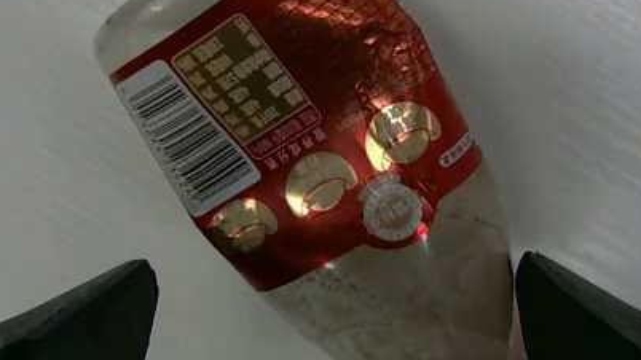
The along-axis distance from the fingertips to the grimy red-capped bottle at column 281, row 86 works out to 0.2 in.
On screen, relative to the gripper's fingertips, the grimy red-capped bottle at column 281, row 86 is higher.
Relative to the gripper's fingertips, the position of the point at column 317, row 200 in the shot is higher.
